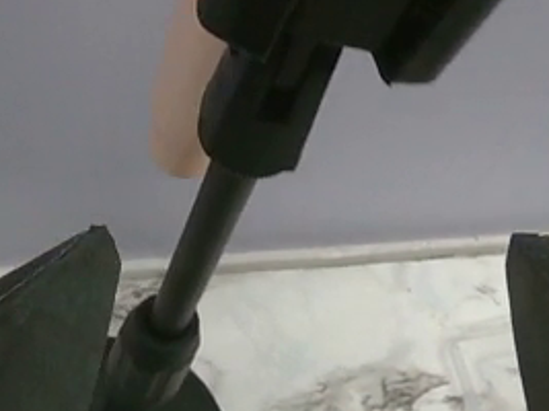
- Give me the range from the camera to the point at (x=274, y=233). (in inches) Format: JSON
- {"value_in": 17.0}
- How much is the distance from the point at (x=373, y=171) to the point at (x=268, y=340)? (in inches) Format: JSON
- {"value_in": 3.9}
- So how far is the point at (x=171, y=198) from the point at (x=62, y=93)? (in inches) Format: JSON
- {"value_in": 3.7}
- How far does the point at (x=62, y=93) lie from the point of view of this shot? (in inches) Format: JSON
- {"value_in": 11.7}
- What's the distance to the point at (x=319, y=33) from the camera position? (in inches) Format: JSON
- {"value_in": 4.3}
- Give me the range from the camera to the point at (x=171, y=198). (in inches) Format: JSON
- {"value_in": 14.9}
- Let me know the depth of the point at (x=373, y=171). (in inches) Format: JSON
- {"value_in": 15.6}
